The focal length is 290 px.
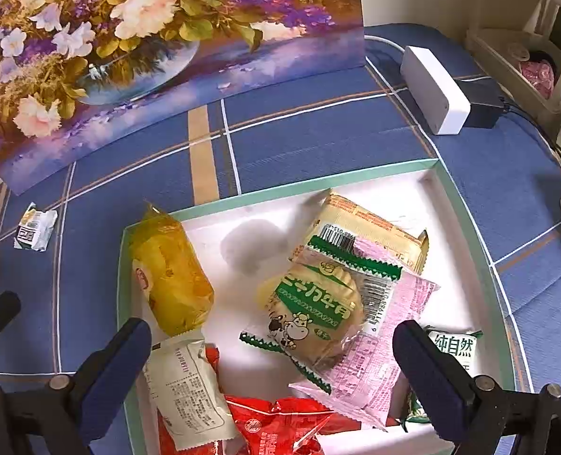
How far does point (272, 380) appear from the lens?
0.197 m

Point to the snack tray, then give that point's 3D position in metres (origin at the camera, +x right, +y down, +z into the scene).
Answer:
(473, 233), at (0.154, 0.004, 0.195)

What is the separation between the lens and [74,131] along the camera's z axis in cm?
31.0

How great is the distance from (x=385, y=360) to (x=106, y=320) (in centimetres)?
24.9

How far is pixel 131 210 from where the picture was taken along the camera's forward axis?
28.7cm

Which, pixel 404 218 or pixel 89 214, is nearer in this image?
pixel 404 218

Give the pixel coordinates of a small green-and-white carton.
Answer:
(456, 349)

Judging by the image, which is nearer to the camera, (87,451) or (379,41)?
(87,451)

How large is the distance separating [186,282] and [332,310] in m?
0.108

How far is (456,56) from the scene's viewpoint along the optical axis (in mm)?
331

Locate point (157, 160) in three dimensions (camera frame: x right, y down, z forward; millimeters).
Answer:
(-143, -80, 312)

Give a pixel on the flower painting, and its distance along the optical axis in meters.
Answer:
(132, 11), 0.218 meters

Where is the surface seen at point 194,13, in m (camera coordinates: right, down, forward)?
(-0.090, -0.233, 0.243)

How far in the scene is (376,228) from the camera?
0.196 m

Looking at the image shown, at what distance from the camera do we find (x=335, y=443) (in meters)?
0.169

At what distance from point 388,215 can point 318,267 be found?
11.4cm

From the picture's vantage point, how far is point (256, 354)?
20.7cm

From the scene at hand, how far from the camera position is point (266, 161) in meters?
0.284

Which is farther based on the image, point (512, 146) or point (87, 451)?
point (512, 146)

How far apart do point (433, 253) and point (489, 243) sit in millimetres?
63

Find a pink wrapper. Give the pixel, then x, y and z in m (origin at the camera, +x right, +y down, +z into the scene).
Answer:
[383,356], at (0.056, 0.069, 0.139)
